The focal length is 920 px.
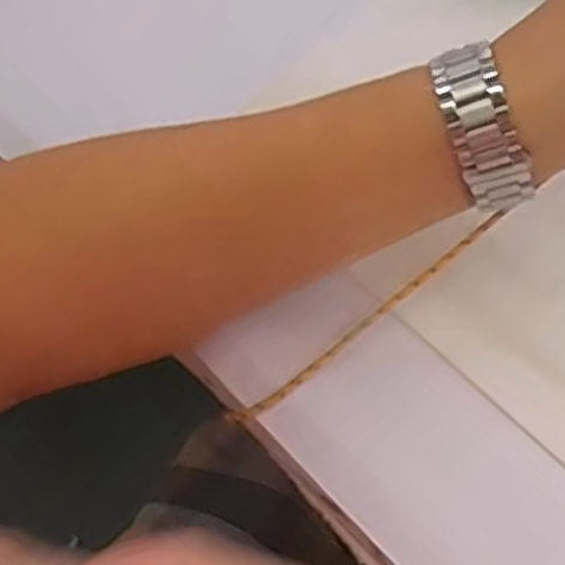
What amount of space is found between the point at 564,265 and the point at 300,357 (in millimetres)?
114

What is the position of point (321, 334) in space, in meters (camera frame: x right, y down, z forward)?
(0.016, 0.020, 0.364)

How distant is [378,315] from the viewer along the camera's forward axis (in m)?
0.36

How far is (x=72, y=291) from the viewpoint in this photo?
1.122ft

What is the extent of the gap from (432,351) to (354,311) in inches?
1.37

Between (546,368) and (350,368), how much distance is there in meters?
0.08

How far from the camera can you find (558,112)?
11.10 inches

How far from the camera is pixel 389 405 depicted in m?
0.36

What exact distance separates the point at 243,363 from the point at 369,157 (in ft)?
0.32

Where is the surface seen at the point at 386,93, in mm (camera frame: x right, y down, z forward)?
(36, -65, 309)

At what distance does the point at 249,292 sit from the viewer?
0.35m

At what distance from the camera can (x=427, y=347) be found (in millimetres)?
364

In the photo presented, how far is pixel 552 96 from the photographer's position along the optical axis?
279 mm

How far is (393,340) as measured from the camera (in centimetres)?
36.4

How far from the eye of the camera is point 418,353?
364 mm

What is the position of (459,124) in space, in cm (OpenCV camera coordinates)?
(5.7, -5.1, 28.6)

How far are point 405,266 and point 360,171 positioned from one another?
0.06 meters
